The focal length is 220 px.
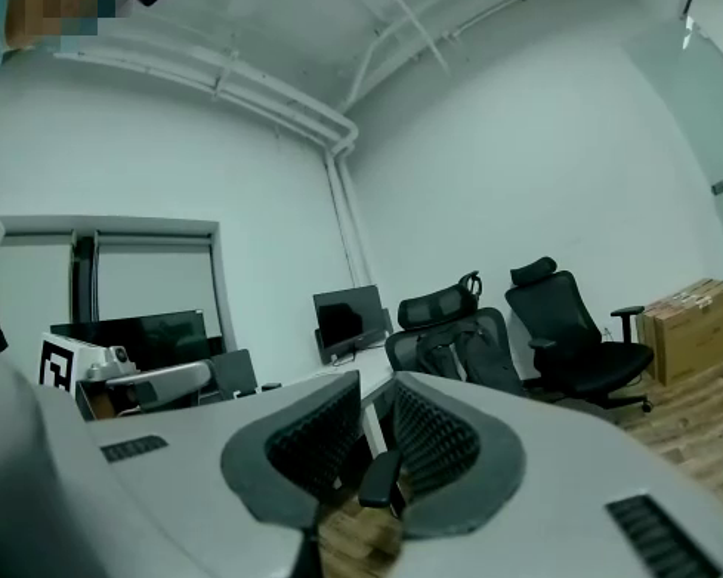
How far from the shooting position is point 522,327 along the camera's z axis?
158.5 cm

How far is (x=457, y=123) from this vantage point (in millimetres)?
1659

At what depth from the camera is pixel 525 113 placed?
1.275m

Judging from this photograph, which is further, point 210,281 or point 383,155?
point 383,155

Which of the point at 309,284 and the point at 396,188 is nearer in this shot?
the point at 309,284

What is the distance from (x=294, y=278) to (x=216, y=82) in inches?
63.36

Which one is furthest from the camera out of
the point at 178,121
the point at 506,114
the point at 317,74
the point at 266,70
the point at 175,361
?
the point at 317,74

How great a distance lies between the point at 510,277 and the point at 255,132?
250.5 cm

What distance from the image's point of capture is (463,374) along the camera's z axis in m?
0.770

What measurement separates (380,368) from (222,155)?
5.886 ft

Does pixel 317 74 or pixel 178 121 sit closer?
pixel 178 121

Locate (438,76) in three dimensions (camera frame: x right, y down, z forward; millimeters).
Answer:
(805, -2217, 1666)

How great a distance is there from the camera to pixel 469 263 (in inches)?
69.78

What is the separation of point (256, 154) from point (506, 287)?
2323mm

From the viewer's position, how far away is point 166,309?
3.561 feet

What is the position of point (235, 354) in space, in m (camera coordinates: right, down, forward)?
(-0.657, 0.352, 1.093)

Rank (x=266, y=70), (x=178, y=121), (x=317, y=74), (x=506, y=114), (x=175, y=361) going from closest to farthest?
1. (x=175, y=361)
2. (x=178, y=121)
3. (x=506, y=114)
4. (x=266, y=70)
5. (x=317, y=74)

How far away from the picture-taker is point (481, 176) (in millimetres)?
1624

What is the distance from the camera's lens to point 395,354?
1010 millimetres

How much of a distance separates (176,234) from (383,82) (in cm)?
279.0

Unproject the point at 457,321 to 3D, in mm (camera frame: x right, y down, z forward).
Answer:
(432, 153, 968)

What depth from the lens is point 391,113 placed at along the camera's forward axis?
2.066 meters

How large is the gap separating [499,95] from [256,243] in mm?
2409
